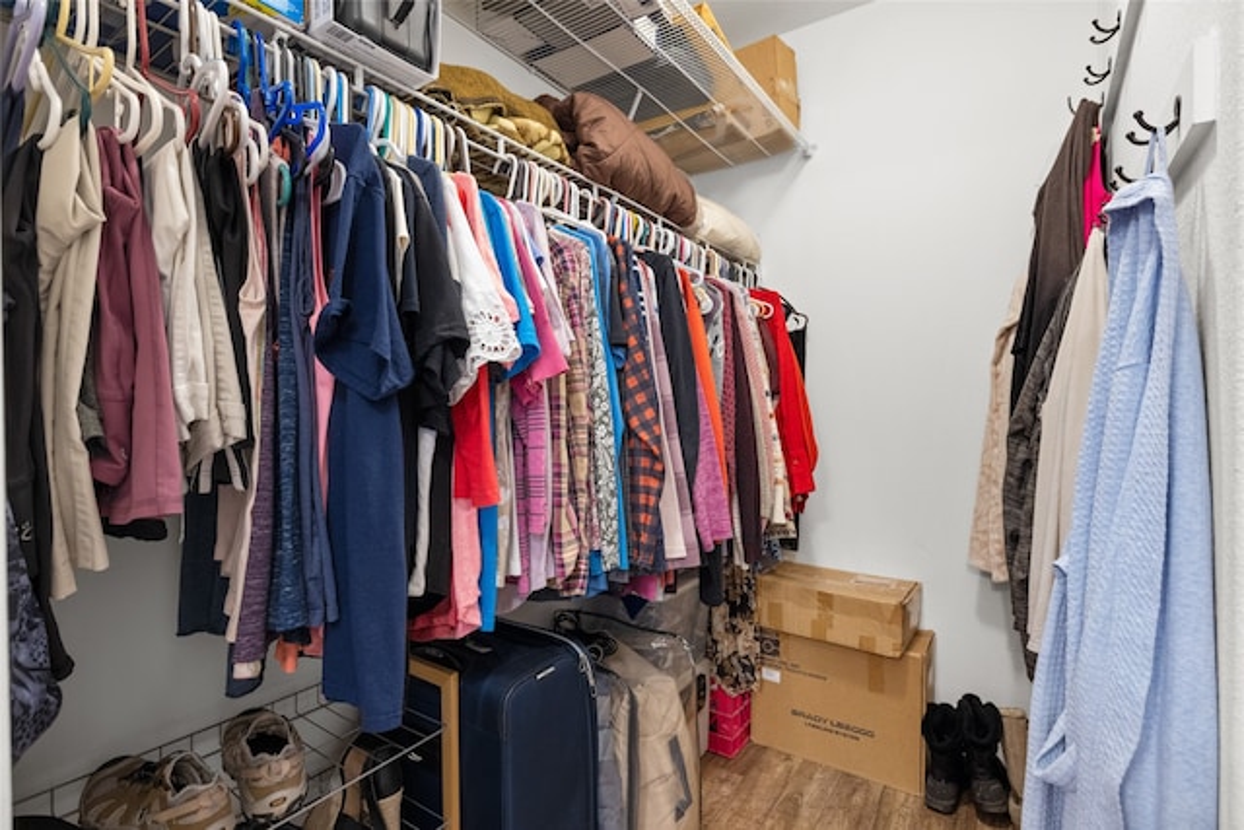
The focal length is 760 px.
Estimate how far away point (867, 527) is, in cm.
202.5
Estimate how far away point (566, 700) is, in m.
1.32
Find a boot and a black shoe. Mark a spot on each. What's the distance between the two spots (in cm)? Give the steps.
Boot: pixel (943, 757), depth: about 171.6 cm
Black shoe: pixel (984, 759), depth: about 170.5 cm
Difference across the image: about 8.7 cm
Depth difference = 171.6 - 170.5 = 1.1 cm
Distance = sqrt(difference across the image^2 + depth difference^2) = sqrt(8.7^2 + 1.1^2) = 8.8 cm
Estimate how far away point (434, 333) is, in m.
0.94
